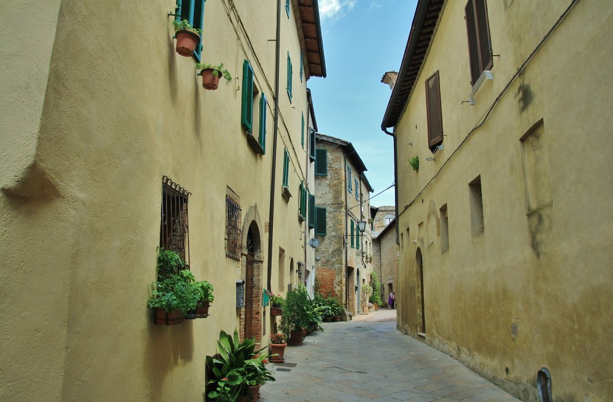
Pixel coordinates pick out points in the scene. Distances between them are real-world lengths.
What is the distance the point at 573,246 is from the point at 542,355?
53.2 inches

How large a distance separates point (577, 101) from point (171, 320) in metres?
3.88

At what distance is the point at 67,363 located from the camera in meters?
2.50

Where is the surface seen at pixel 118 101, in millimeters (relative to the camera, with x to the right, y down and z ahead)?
(-1247, -658, 3139)

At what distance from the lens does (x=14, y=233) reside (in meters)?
2.18

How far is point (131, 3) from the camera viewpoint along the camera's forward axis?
3322mm

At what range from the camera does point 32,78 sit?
2.34 m

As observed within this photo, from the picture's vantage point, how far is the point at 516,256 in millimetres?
5516

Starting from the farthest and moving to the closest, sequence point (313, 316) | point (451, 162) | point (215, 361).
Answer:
1. point (313, 316)
2. point (451, 162)
3. point (215, 361)

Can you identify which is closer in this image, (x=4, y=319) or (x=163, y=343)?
(x=4, y=319)

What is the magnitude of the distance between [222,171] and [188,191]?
1301 millimetres

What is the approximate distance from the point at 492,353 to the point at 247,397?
3431mm

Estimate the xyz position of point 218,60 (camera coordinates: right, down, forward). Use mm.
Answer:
(-1055, -1688, 5680)

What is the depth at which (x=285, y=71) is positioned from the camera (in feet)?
36.5

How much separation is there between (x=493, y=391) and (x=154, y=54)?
216 inches

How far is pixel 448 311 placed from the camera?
8.91m

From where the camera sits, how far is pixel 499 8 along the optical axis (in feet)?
19.8

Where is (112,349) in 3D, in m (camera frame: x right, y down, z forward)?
(-1.23, 0.94, 3.00)

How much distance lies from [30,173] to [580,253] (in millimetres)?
4164

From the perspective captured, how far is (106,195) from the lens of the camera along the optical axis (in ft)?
9.77

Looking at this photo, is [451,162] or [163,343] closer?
[163,343]

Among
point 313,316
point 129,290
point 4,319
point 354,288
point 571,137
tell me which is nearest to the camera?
point 4,319

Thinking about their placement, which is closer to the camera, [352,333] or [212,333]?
[212,333]
